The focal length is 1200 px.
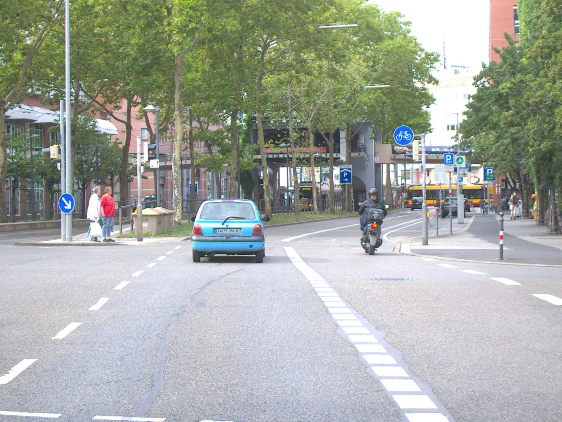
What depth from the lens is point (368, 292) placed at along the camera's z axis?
685 inches

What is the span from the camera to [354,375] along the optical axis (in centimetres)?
979

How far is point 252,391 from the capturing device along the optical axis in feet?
30.0

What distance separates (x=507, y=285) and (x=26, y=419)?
11652 mm

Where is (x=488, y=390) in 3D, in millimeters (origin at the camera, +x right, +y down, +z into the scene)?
(1582, 1360, 9209)

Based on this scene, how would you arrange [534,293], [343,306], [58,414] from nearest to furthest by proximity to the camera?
[58,414], [343,306], [534,293]

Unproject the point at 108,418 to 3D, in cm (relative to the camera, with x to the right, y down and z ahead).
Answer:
(-114, 137, 798)

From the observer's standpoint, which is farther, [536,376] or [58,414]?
[536,376]

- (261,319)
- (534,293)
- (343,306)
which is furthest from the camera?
(534,293)

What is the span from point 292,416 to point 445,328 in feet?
17.1

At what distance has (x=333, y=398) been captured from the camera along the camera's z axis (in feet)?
28.7

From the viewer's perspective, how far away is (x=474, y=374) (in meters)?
9.93

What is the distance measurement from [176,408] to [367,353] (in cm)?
312

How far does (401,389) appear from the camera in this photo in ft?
30.0

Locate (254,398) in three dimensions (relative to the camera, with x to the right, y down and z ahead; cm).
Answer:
(-19, 135, 876)

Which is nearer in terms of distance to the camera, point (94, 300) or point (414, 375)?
point (414, 375)

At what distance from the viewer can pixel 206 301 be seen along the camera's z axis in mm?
16248

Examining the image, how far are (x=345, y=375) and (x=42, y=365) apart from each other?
8.52ft

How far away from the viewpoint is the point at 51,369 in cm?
1008

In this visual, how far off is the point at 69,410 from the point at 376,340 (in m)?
4.45

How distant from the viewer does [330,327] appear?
1308cm

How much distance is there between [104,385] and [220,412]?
1.34 metres

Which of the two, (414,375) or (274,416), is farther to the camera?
(414,375)
